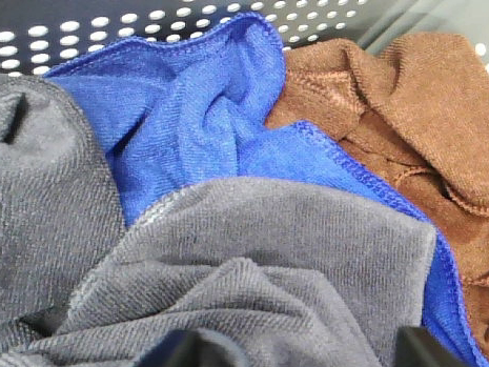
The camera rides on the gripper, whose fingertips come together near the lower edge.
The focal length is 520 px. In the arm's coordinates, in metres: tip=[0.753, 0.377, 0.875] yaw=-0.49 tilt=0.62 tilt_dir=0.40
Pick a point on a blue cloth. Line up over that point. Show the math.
Blue cloth: pixel (203, 104)
Going straight down, the gripper lands at: (238, 346)
Gap right in the picture ~ -0.004 m
Gap up in the picture ~ 0.085 m
Picture right, in the arm's axes = (cos(yaw), sin(yaw)) = (cos(-0.49), sin(-0.49)) = (0.882, -0.471)
Picture up, in the arm's axes = (-sin(yaw), cos(yaw)) = (0.471, 0.882)
Move = gap right * picture right + gap up * picture up = -0.004 * (0.882, -0.471) + 0.085 * (0.471, 0.882) = (0.037, 0.077) m
Goal = tip + move = (0.753, 0.377) + (0.037, 0.077) = (0.790, 0.454) m
Length of the move = sqrt(0.037**2 + 0.077**2) = 0.085 m
Lined up before the move (within 0.02 m)? 0.085 >= 0.02, so no
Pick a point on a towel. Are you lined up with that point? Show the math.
Towel: pixel (276, 243)
Going straight down, the gripper lands at: (238, 346)
Gap right in the picture ~ 0.025 m
Gap up in the picture ~ 0.034 m
Picture right, in the arm's axes = (cos(yaw), sin(yaw)) = (cos(-0.49), sin(-0.49)) = (0.882, -0.471)
Picture up, in the arm's axes = (-sin(yaw), cos(yaw)) = (0.471, 0.882)
Move = gap right * picture right + gap up * picture up = 0.025 * (0.882, -0.471) + 0.034 * (0.471, 0.882) = (0.038, 0.018) m
Goal = tip + move = (0.753, 0.377) + (0.038, 0.018) = (0.791, 0.395) m
Length of the move = sqrt(0.038**2 + 0.018**2) = 0.042 m
Lined up (within 0.02 m)? 0.042 >= 0.02, so no
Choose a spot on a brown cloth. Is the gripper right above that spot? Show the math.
Brown cloth: pixel (433, 126)
Going straight down, the gripper lands at: (238, 346)
Gap right in the picture ~ 0.099 m
Gap up in the picture ~ 0.089 m
Picture right, in the arm's axes = (cos(yaw), sin(yaw)) = (cos(-0.49), sin(-0.49)) = (0.882, -0.471)
Picture up, in the arm's axes = (-sin(yaw), cos(yaw)) = (0.471, 0.882)
Move = gap right * picture right + gap up * picture up = 0.099 * (0.882, -0.471) + 0.089 * (0.471, 0.882) = (0.129, 0.032) m
Goal = tip + move = (0.753, 0.377) + (0.129, 0.032) = (0.882, 0.409) m
Length of the move = sqrt(0.129**2 + 0.032**2) = 0.133 m
Lined up (within 0.02 m)? 0.133 >= 0.02, so no
